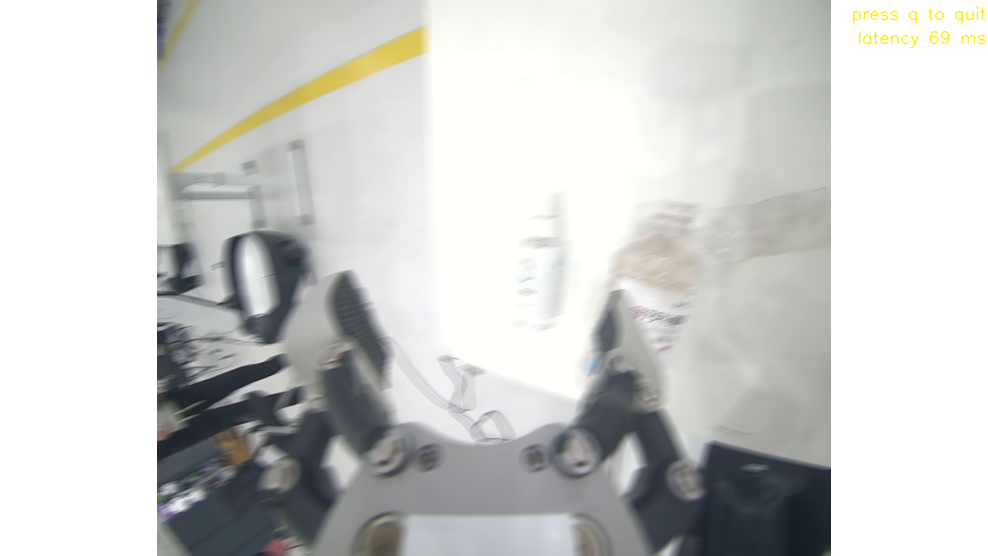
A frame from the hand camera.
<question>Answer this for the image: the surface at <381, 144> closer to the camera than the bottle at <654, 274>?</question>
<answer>no</answer>
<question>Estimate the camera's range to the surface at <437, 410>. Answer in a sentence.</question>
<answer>The surface at <437, 410> lies at roughly 134 centimeters from the camera.</answer>
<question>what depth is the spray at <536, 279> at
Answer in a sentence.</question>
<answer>The spray at <536, 279> lies at roughly 25 centimeters from the camera.</answer>
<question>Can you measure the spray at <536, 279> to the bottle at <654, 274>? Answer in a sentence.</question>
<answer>Between the spray at <536, 279> and the bottle at <654, 274>, the distance is 10 centimeters.</answer>
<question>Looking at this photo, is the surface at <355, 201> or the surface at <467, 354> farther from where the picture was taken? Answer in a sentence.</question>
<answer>When the surface at <355, 201> and the surface at <467, 354> are compared by camera distance, the farther is the surface at <355, 201>.</answer>
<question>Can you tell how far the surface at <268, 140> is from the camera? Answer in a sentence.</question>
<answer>As far as I can tell, the surface at <268, 140> is 156 centimeters from the camera.</answer>
